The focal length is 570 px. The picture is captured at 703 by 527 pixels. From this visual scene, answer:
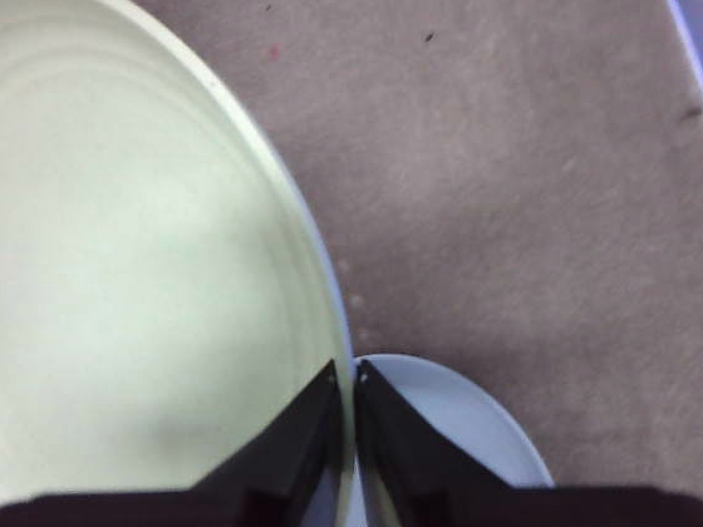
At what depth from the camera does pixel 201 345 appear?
159mm

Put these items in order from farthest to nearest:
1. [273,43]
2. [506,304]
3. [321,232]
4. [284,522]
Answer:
[273,43]
[321,232]
[506,304]
[284,522]

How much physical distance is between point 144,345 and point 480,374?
0.223 meters

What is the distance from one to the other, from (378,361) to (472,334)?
5.9cm

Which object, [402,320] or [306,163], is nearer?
[402,320]

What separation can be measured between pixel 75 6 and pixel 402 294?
0.268 m

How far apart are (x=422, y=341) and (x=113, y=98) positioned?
256 mm

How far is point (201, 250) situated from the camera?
0.497ft

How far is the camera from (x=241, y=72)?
0.458m

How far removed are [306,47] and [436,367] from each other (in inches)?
9.93

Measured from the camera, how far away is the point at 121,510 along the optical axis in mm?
55

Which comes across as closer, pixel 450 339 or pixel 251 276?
pixel 251 276

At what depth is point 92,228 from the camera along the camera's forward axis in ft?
0.534

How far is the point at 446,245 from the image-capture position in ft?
1.160

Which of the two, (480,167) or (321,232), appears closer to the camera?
(480,167)

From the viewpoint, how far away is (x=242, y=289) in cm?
14.9

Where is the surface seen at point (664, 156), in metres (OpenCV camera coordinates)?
(0.158, -0.054, 0.291)

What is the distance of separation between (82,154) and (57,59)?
0.97 inches

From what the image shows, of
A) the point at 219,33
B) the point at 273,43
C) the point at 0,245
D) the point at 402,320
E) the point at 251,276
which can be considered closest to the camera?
the point at 251,276

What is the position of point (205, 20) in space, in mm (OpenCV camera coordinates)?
(-124, -206, 484)

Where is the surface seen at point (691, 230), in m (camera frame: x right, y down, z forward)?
(0.167, -0.016, 0.283)

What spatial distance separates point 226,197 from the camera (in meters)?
0.142

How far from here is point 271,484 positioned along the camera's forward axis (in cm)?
7.9
